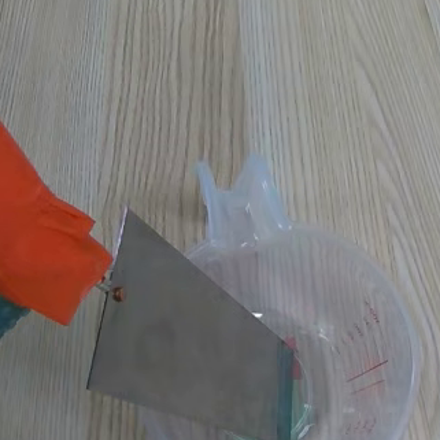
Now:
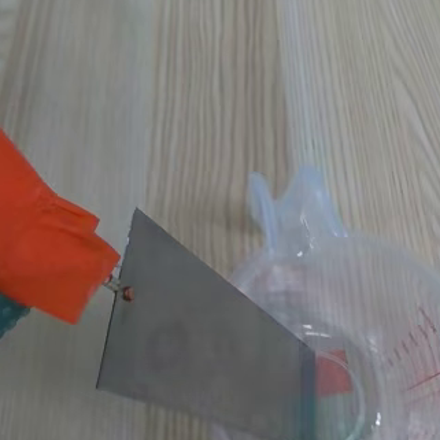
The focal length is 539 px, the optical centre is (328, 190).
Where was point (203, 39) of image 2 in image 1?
[162, 23]
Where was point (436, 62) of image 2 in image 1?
[399, 50]
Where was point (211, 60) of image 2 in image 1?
[170, 46]
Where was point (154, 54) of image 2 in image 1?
[110, 38]
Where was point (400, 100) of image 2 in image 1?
[361, 88]
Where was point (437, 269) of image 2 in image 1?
[391, 258]
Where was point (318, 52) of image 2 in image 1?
[279, 39]
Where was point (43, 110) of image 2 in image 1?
out of view
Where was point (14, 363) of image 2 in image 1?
out of view
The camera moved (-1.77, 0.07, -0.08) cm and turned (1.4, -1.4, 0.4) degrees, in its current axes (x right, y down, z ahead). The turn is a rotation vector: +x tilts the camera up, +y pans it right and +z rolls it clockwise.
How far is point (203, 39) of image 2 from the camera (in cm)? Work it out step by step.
In image 1: (162, 23)
Lens distortion: small
Without the rotation = (162, 23) rotated by (-1.4, 1.4, -0.4) degrees = (176, 40)
Disparity in x = 176 − 203 = -27 px
Pixels from centre = 176 − 328 = -152 px
Depth = (focal length × move right − pixels from centre × move ahead) / disparity = (539 × (-1.77) − (-152) × (-0.08)) / (-27) = (-954.03 − 12.16) / (-27) = -966.19 / (-27) = 35.8 cm
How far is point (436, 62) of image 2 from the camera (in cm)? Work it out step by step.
In image 1: (399, 50)
Lens distortion: small
Without the rotation = (399, 50) rotated by (-1.4, 1.4, -0.4) degrees = (411, 63)
Disparity in x = 411 − 436 = -25 px
Pixels from centre = 411 − 328 = 83 px
Depth = (focal length × move right − pixels from centre × move ahead) / disparity = (539 × (-1.77) − 83 × (-0.08)) / (-25) = (-954.03 − (-6.64)) / (-25) = -947.39 / (-25) = 37.9 cm
